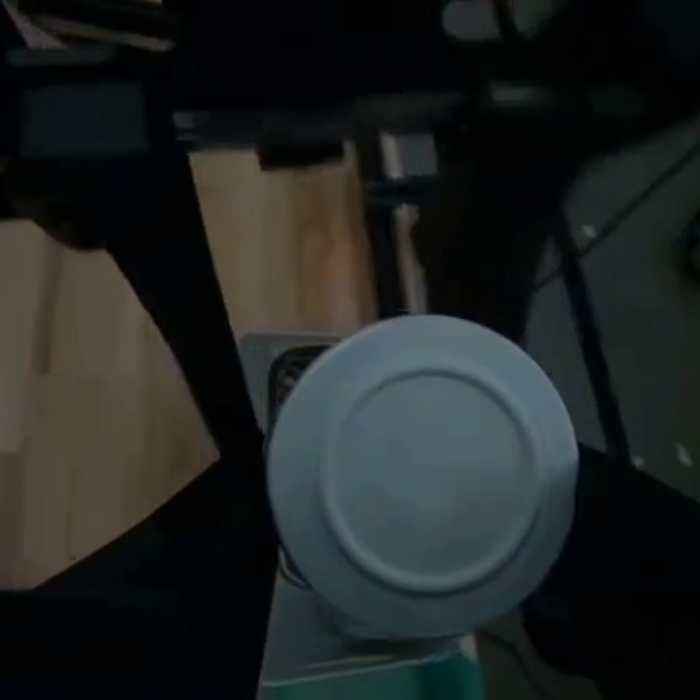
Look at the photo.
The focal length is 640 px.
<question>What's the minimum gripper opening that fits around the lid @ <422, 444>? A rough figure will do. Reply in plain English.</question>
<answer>That'd be about 0.05m.</answer>
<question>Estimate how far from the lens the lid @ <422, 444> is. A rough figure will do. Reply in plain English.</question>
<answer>Approximately 0.09m.</answer>
